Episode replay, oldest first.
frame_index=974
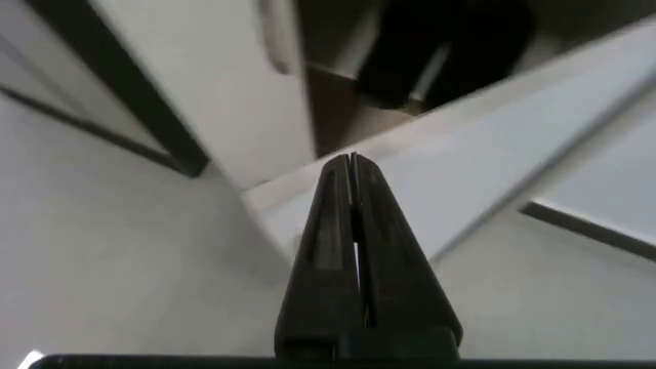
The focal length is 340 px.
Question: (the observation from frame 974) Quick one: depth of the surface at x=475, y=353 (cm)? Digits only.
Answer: 75.5

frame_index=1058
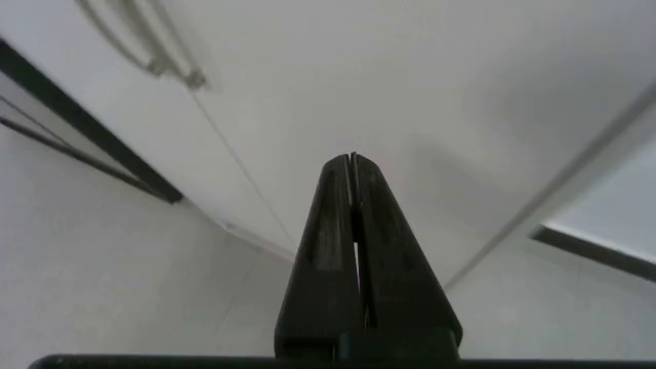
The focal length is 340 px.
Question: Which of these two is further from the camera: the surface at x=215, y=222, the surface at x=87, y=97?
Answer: surface at x=215, y=222

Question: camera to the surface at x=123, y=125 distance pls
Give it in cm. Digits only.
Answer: 55.7

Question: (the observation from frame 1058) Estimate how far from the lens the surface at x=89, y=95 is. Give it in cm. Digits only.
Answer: 50.0

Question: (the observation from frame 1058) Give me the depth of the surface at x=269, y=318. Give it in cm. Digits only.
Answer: 83.4

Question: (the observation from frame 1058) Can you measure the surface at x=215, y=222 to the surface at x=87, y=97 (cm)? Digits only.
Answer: 47.6

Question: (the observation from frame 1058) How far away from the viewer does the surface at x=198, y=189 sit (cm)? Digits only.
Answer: 72.6

